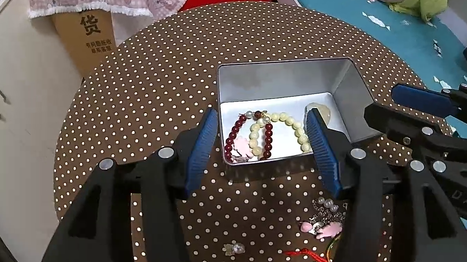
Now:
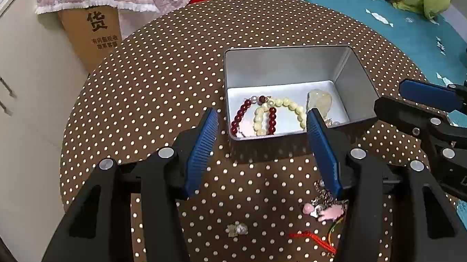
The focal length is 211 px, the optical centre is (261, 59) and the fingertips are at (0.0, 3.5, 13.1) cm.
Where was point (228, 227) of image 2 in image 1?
[225, 246]
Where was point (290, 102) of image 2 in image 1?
[287, 117]
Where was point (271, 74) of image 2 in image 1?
[267, 87]
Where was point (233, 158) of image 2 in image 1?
[228, 176]
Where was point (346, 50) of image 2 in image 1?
[346, 62]
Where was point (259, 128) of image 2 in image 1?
[255, 145]
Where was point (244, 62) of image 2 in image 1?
[239, 76]
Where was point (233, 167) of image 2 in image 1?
[229, 186]
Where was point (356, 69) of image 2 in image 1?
[356, 81]
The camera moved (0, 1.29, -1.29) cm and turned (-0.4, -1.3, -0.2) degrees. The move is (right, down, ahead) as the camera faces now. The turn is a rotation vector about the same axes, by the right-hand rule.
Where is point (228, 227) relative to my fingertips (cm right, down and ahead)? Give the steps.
In image 1: (225, 246)
Lens distortion: too large to triangulate
Estimated depth ~ 14.3 cm
Right of the camera ~ -3.0 cm
Down from the camera ~ 15.2 cm
From the fingertips = (right, down, depth) - fingertips = (-3.0, 15.2, 14.3) - (0.0, 3.5, 13.1) = (-3.0, 11.7, 1.2) cm
Between the fingers? no
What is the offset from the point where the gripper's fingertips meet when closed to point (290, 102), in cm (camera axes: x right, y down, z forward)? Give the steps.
In image 1: (287, 117)
Lens distortion: small
Without the rotation = (287, 117) rotated by (0.4, 1.3, 0.2) degrees = (292, 116)
Shift in y = 116 - 102 = 14 px
Pixels from centre = 116 - 59 = 57 px
Depth = (focal length * move down - pixels from centre * move ahead) / shift = (211 * 1.29 - 57 * (-1.29)) / 14 = (272.19 - (-73.53)) / 14 = 345.72 / 14 = 24.7 cm
Right of the camera ~ 3.5 cm
Down from the camera ~ 5.2 cm
From the fingertips = (right, down, depth) - fingertips = (3.5, 5.2, 24.7) - (0.0, 3.5, 13.1) = (3.5, 1.7, 11.6) cm
Between the fingers? no
